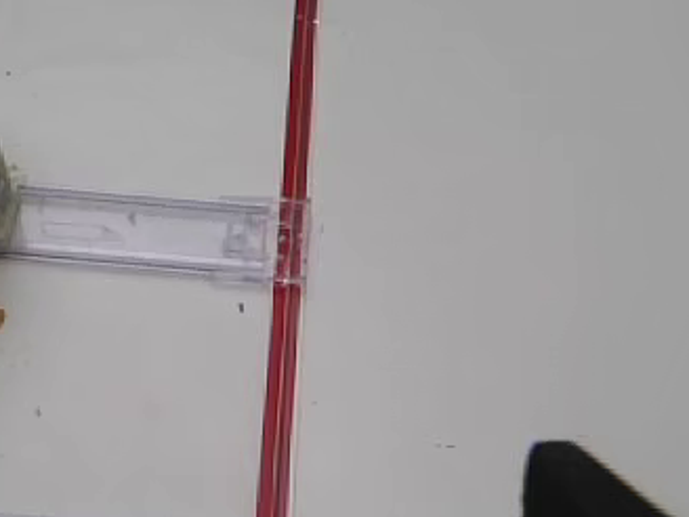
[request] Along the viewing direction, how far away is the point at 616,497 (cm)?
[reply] 10
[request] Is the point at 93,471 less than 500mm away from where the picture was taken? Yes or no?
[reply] yes
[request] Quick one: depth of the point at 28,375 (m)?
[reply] 0.36
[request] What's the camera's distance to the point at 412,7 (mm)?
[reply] 491
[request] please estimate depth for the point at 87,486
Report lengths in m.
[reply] 0.34
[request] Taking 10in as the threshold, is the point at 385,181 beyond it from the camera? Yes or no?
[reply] yes
